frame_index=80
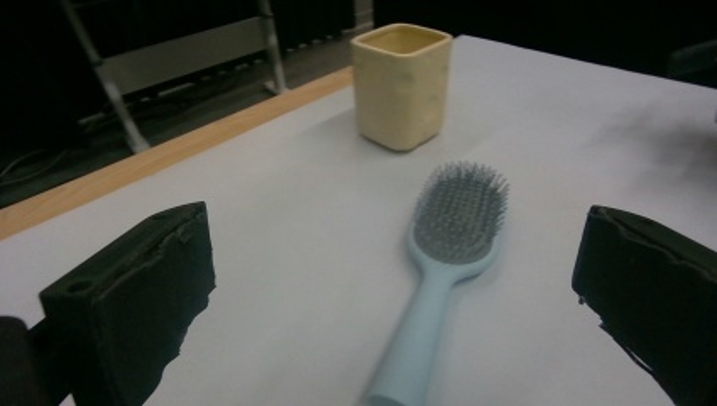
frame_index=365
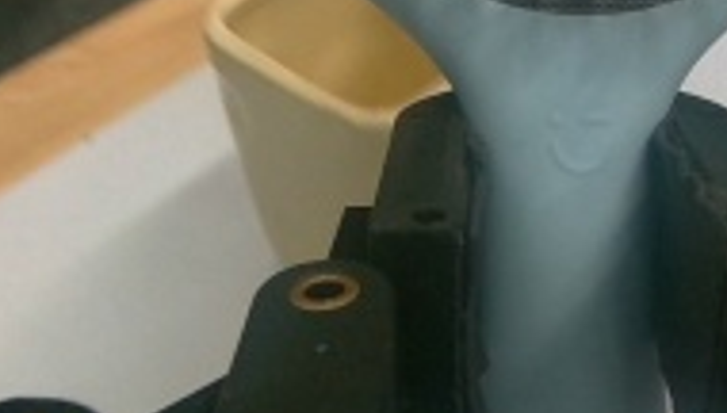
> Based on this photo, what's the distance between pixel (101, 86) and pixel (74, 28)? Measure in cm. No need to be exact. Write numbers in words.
one hundred nineteen centimetres
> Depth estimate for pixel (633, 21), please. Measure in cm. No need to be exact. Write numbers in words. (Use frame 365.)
eight centimetres
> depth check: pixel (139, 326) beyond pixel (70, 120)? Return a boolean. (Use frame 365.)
false
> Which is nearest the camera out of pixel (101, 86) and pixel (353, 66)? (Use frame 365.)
pixel (353, 66)
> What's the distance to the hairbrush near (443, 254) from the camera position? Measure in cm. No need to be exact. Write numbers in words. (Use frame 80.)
twenty-seven centimetres
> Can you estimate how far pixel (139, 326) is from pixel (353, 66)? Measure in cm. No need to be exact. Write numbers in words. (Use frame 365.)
twelve centimetres
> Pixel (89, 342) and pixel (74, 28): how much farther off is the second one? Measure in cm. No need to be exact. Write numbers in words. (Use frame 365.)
one hundred twenty-two centimetres
